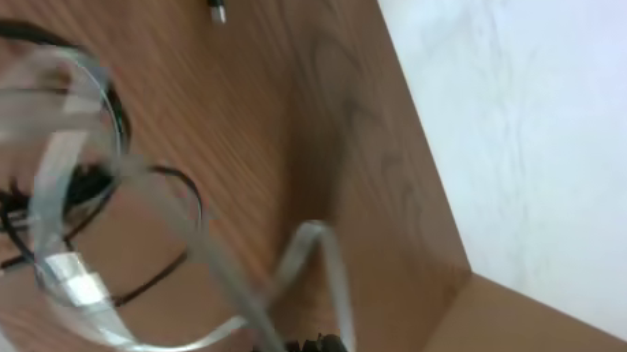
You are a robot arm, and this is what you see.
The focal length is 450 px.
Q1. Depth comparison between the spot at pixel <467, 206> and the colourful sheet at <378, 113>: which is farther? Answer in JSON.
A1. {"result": null}

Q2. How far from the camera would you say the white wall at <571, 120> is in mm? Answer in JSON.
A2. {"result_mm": 516}

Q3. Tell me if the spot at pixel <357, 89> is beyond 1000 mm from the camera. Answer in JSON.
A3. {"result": false}

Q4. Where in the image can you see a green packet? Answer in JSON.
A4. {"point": null}

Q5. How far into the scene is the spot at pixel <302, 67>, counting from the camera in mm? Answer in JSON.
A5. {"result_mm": 500}

